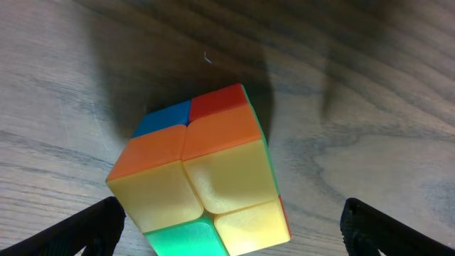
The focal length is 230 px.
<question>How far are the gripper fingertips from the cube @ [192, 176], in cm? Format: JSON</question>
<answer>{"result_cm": 3.1}</answer>
